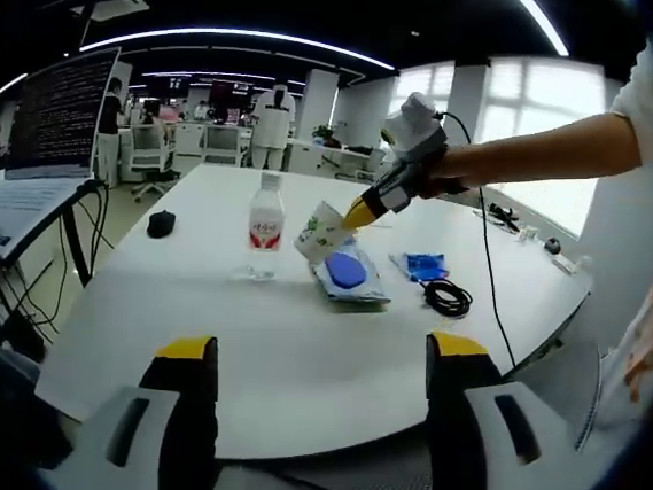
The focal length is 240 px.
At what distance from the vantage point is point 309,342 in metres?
0.301

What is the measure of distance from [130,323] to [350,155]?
3826mm

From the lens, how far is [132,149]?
1.871 m

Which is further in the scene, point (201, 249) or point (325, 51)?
point (325, 51)

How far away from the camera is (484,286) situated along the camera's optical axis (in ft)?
1.753

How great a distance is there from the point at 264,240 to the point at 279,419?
24.7 centimetres

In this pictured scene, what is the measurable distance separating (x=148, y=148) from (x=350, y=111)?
5.522m

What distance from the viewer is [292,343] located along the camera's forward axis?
293 mm

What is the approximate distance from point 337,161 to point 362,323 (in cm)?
361.6

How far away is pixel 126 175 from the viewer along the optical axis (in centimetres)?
243.1

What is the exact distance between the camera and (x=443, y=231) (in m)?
0.878

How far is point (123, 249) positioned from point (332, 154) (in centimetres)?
355.6

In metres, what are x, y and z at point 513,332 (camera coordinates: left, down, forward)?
(-0.393, 0.190, 0.371)

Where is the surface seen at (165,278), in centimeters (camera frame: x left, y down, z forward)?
(26.2, 5.8, 33.0)

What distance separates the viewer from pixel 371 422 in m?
0.207

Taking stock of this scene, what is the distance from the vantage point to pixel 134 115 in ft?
6.255

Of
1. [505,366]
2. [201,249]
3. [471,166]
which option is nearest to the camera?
[471,166]

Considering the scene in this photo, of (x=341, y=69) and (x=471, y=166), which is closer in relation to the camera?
(x=471, y=166)

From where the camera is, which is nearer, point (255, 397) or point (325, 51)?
point (255, 397)

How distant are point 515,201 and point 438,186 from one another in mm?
2639

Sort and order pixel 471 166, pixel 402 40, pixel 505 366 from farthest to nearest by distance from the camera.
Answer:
pixel 402 40 → pixel 505 366 → pixel 471 166

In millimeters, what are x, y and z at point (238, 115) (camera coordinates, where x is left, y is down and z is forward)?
(1196, -1742, 2776)

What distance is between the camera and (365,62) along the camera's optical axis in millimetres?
4396
